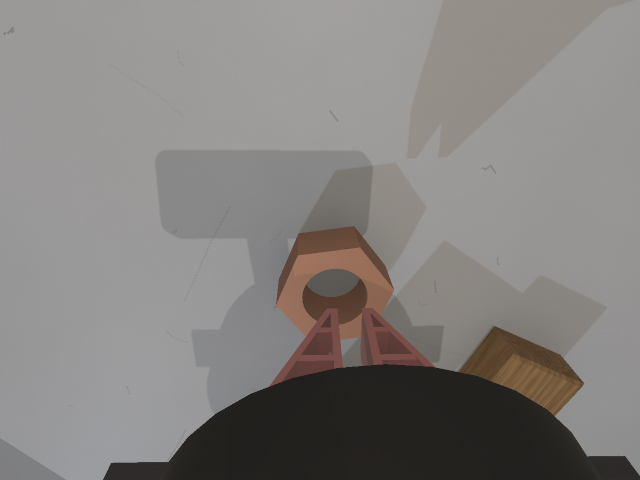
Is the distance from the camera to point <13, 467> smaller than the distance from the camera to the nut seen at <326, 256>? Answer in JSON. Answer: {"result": false}
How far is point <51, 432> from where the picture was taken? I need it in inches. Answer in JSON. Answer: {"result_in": 8.3}
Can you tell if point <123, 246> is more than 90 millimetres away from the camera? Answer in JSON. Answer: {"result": true}
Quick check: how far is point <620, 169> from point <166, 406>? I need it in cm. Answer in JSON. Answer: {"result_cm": 22.0}
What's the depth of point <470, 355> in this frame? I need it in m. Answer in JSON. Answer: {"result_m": 0.200}
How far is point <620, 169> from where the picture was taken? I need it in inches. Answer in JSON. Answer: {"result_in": 6.5}
